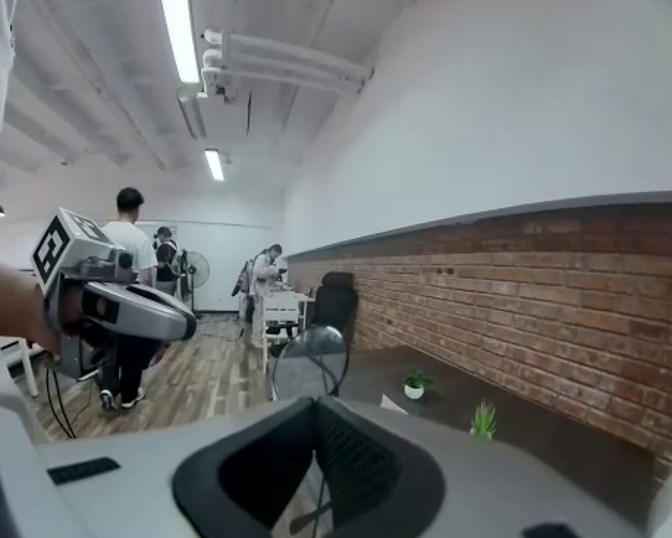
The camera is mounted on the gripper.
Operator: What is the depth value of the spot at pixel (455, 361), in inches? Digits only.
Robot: 37.4
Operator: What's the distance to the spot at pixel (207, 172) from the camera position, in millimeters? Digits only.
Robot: 4540
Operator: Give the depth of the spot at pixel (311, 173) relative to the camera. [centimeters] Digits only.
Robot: 309.4
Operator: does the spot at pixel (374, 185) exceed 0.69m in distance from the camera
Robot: Yes
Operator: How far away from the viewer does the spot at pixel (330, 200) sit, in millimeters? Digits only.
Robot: 2308
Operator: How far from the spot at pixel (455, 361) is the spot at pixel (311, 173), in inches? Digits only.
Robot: 116.5
